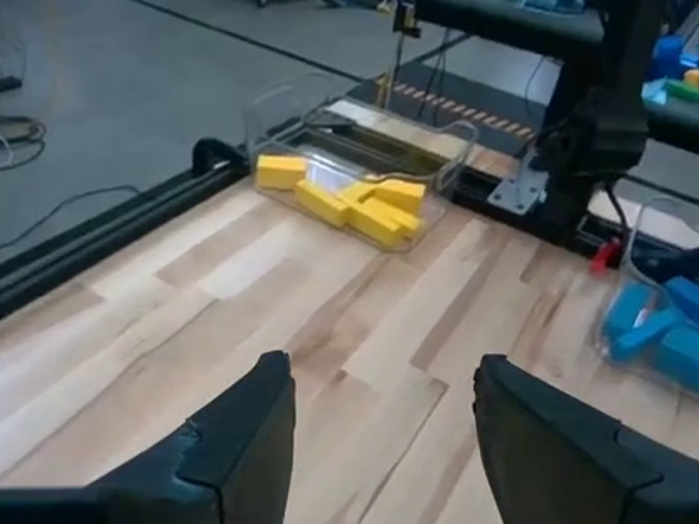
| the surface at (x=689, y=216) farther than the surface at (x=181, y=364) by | 0.3m. |
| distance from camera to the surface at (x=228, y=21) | 4.0m. |
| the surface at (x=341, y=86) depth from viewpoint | 3.3m. |
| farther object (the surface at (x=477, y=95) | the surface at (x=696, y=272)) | The surface at (x=477, y=95). |
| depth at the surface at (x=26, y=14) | 3.6m. |
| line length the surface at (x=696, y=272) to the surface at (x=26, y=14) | 4.3m. |
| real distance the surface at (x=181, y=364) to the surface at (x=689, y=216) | 0.7m. |
